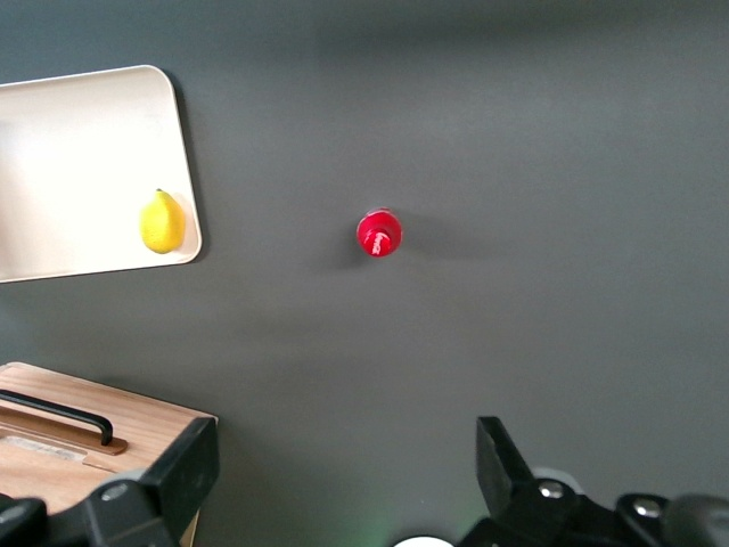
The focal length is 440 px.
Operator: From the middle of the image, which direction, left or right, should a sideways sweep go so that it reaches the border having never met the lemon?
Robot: right
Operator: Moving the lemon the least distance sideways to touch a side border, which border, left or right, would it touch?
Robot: left
